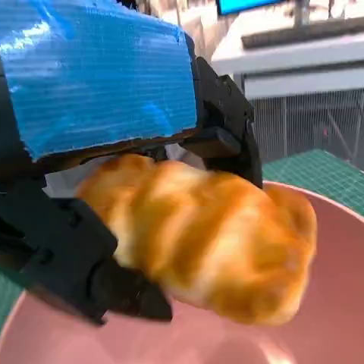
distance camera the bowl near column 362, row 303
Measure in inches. 6.3
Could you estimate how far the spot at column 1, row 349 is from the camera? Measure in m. 0.130
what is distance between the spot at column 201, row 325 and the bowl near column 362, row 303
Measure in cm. 11.2
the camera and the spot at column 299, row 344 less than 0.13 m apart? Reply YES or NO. NO
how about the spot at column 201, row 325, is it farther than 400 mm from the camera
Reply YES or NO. NO
